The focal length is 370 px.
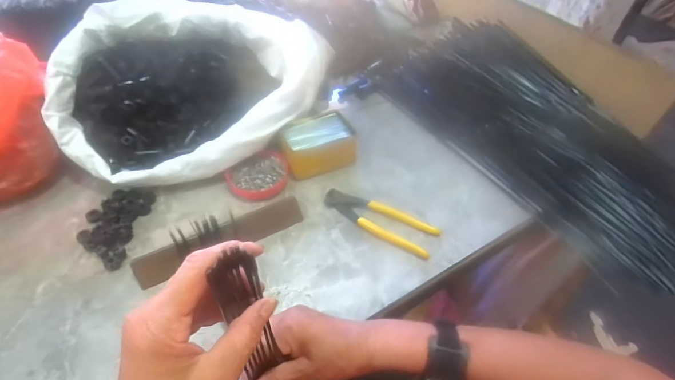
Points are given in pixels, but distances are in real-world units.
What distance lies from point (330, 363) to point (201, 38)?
512 millimetres

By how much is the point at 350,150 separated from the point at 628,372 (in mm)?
417

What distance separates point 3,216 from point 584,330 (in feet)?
5.029

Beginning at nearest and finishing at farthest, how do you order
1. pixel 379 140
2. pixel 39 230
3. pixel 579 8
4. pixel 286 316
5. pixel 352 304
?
pixel 286 316 < pixel 352 304 < pixel 39 230 < pixel 379 140 < pixel 579 8

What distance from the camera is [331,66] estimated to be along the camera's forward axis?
0.775 meters

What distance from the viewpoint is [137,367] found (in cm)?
19.7

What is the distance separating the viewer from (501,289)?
906 millimetres

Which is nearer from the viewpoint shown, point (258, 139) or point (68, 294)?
point (68, 294)

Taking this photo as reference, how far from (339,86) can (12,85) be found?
0.510 metres

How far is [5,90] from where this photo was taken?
18.99 inches

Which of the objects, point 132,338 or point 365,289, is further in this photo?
point 365,289

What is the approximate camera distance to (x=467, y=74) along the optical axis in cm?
68.3

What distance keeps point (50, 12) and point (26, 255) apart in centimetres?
56.8

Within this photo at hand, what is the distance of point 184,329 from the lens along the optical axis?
8.35 inches

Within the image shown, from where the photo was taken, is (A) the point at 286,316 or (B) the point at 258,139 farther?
(B) the point at 258,139

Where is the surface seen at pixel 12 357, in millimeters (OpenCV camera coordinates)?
(-346, 179, 398)

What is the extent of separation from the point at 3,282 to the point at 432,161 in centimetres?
60.6

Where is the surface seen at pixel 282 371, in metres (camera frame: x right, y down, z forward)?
(-0.051, 0.168, 0.348)

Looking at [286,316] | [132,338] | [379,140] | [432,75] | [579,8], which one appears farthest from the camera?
[579,8]

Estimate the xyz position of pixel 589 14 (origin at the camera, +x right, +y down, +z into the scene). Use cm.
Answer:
(143.4, -100.1, 213.0)

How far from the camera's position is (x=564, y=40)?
641 millimetres

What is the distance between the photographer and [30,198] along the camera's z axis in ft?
1.806

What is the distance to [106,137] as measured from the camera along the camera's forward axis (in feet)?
1.833
